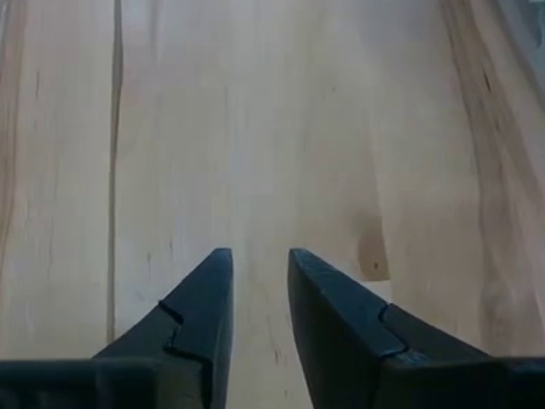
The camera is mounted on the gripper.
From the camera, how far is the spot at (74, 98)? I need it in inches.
5.8 inches
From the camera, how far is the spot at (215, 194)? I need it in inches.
5.6 inches
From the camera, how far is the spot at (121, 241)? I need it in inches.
5.3 inches
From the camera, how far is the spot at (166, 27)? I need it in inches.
6.1 inches
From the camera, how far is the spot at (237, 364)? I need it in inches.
5.1 inches
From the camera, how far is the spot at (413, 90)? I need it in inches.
6.2 inches
